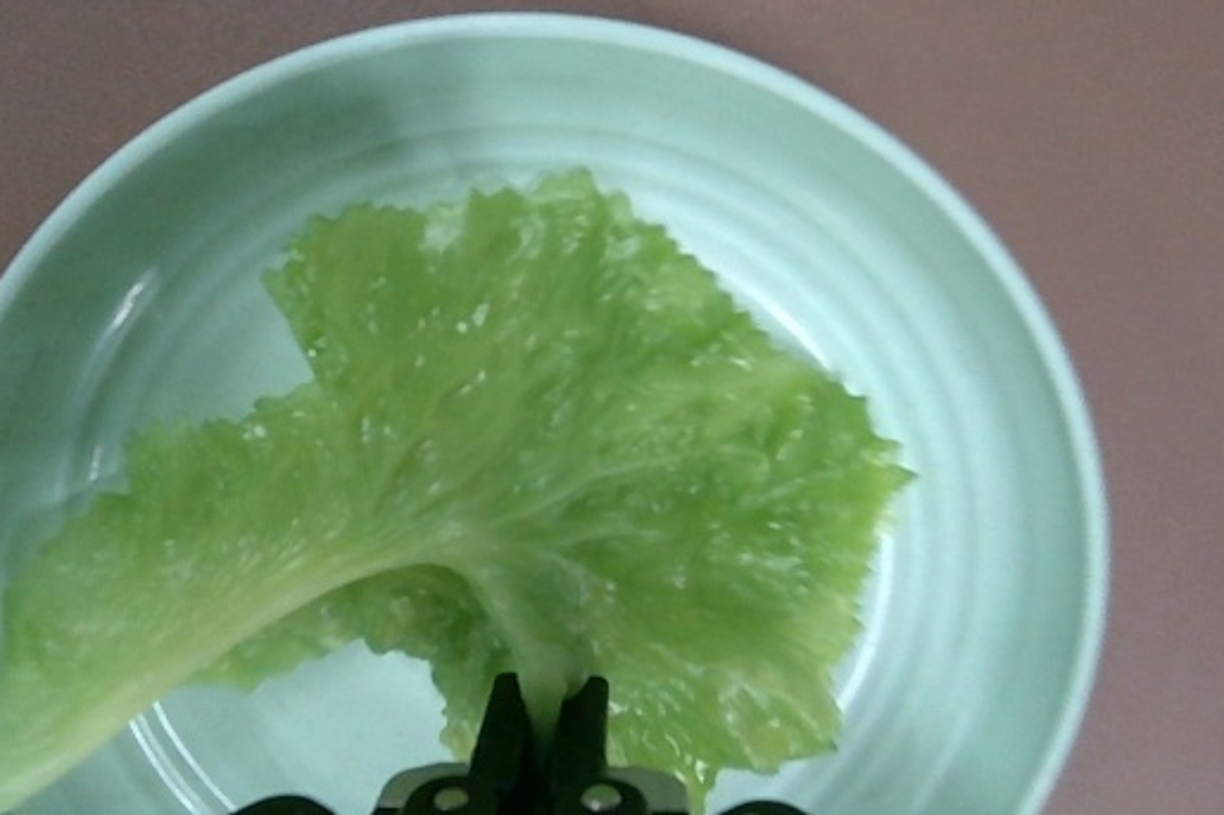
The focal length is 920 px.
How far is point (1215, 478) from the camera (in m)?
0.185
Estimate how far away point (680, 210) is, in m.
0.153
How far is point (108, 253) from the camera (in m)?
0.144
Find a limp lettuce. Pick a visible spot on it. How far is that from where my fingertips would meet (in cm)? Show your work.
Where the fingertips would meet: at (548, 764), depth ≈ 16.4 cm
Limp lettuce: at (547, 466), depth ≈ 14.8 cm
Ahead = object depth − fingertip depth = 14.8 − 16.4 = -1.6 cm
Right of the fingertips ≈ 0.1 cm
Down from the fingertips ≈ -5.4 cm
Straight-line distance = √(ahead² + right² + down²) = √((-1.6)² + 0.1² + (-5.4)²) = 5.6 cm
